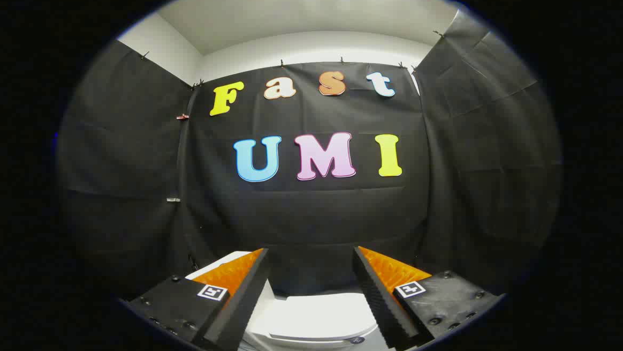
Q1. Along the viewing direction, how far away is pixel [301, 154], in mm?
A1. ~1081 mm

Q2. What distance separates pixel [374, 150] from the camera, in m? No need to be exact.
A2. ~1.07 m

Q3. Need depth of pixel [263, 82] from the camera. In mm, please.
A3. ~1263 mm

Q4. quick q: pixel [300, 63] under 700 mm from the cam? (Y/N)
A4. N

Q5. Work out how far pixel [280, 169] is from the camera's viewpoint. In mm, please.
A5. ~1065 mm

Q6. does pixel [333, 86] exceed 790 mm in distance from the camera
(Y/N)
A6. Y

